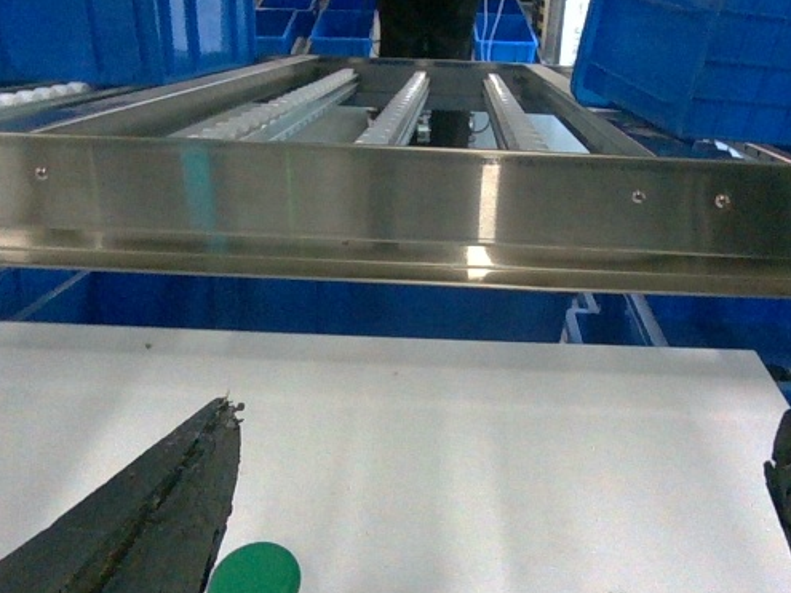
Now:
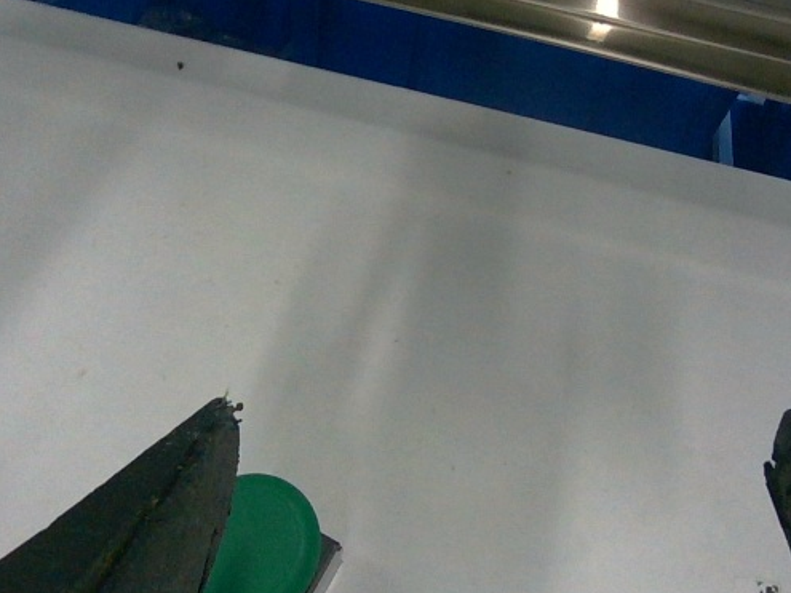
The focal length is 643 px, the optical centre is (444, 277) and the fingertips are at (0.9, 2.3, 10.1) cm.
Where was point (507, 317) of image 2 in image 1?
[406, 462]
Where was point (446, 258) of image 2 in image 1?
[358, 434]
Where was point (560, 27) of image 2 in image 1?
[425, 275]
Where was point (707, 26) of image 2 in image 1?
[538, 260]
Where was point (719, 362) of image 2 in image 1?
[560, 462]
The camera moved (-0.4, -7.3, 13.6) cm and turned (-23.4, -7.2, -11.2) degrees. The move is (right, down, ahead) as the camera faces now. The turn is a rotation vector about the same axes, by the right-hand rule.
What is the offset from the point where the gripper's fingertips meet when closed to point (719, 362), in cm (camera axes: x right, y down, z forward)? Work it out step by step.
Match in image 1: (560, 462)
Lens distortion: small
Without the rotation = (560, 462) rotated by (23.4, 7.2, 11.2) degrees = (628, 224)
Disparity in y = 224 - 362 = -138 px
Pixels from centre = 224 - 277 = -53 px
Depth = (focal length * move down - pixels from centre * move ahead) / disparity = (643 * (-7.3) - (-53) * 13.6) / (-138) = (-4693.9 - (-720.8)) / (-138) = -3973.1 / (-138) = 28.8 cm
Right of the camera = (x - centre x) * depth / focal length = (719 - 444) * 28.8 / 643 = 12.3 cm
Down from the camera = (y - centre y) * depth / focal length = (362 - 277) * 28.8 / 643 = 3.8 cm
From the fingertips = (right, down, depth) - fingertips = (12.3, 3.8, 28.8) - (0.9, 2.3, 10.1) = (11.4, 1.5, 18.7) cm
Between the fingers? no
